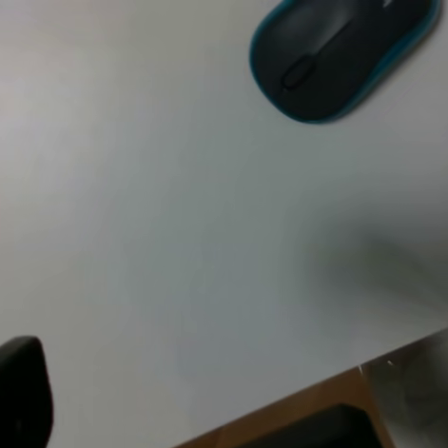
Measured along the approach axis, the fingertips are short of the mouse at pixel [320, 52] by 18 centimetres.
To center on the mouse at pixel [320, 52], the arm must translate right.
